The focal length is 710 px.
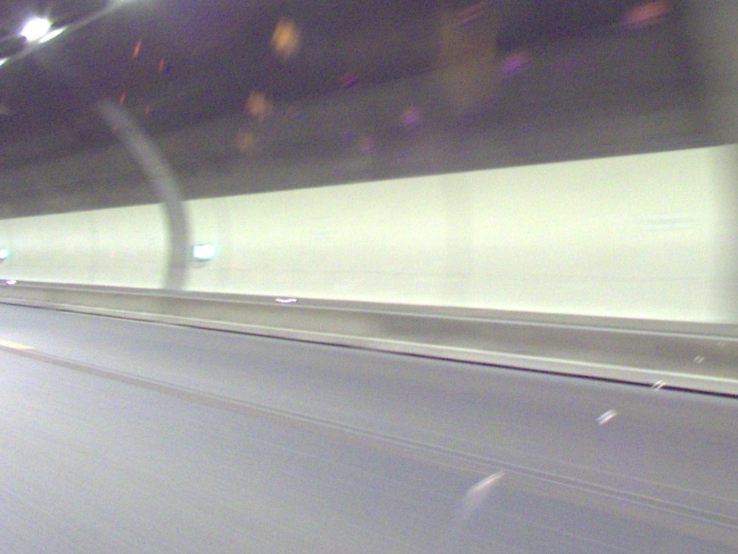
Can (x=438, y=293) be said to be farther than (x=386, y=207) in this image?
No

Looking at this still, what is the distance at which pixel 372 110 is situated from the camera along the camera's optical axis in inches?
651

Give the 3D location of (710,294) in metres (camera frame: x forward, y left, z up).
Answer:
(11.68, -5.88, -0.31)

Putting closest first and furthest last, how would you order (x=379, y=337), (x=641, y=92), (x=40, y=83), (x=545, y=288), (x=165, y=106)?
(x=379, y=337)
(x=641, y=92)
(x=545, y=288)
(x=165, y=106)
(x=40, y=83)

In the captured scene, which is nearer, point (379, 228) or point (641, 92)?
point (641, 92)

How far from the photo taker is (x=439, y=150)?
15.8 meters

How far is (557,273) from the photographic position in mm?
14087

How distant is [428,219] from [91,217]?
18.9m

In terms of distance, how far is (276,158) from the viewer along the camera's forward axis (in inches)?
797

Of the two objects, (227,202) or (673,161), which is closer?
(673,161)

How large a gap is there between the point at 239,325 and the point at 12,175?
2596 cm

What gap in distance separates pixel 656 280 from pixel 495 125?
453cm

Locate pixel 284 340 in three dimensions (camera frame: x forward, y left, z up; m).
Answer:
(11.05, 1.25, -0.93)

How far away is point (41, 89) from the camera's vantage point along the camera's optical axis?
2511 centimetres

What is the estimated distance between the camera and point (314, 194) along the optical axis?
19720 mm

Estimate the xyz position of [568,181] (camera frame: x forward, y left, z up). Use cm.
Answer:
(1372, -398, 183)

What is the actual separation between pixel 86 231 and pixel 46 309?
553 inches

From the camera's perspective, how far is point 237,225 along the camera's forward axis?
75.3 ft

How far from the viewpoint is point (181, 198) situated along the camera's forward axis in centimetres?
2504

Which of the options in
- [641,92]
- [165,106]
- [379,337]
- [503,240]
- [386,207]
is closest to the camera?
[379,337]

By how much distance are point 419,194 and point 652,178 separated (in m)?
5.91

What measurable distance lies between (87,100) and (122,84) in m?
2.75

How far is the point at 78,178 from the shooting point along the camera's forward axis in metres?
29.6
